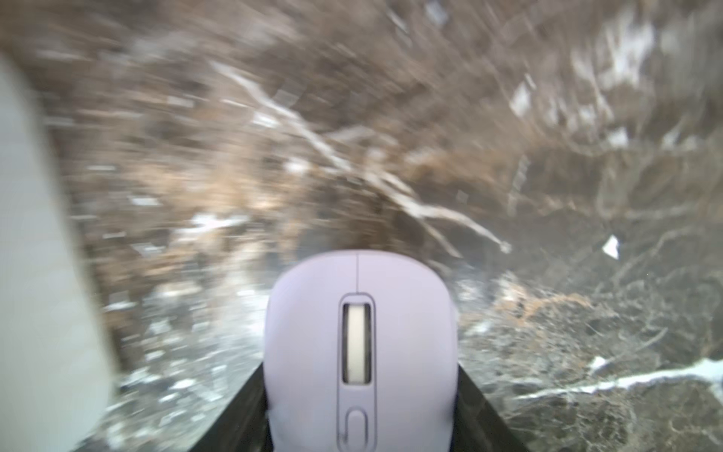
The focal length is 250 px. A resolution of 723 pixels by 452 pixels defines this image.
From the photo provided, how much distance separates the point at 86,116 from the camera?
0.14m

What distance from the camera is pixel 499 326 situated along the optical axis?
141 mm

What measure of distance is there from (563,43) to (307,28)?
118 millimetres

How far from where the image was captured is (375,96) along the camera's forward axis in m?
0.12

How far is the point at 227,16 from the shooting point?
0.12 meters

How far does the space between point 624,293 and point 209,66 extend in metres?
0.24

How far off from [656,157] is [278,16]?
190mm

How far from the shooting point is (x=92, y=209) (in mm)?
148

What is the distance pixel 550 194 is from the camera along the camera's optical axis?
126 mm

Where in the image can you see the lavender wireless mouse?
(357, 352)

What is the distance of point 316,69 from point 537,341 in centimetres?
17.9

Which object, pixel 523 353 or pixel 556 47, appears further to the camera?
pixel 523 353

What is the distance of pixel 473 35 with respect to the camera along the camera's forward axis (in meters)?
0.12

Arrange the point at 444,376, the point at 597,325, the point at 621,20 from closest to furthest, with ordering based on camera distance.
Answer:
1. the point at 444,376
2. the point at 621,20
3. the point at 597,325

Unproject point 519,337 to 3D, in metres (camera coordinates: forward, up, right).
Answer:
(0.141, -0.058, 0.089)

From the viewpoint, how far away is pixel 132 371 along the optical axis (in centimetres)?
16.8

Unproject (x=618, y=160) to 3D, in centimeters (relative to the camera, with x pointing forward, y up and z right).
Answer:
(12.1, 2.9, 12.4)
